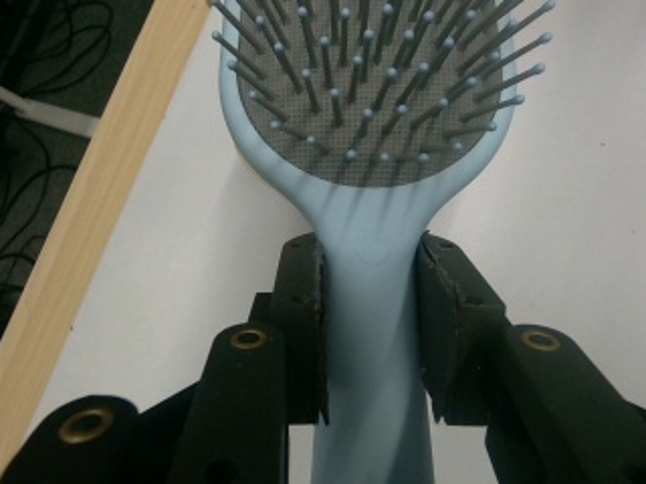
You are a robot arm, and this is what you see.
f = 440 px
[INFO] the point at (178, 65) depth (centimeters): 42.9
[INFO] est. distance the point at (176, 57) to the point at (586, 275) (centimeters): 40.2
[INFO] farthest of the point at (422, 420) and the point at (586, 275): point at (586, 275)
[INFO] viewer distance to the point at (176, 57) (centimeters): 43.2
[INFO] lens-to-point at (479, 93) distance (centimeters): 8.8
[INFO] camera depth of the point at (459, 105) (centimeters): 9.0
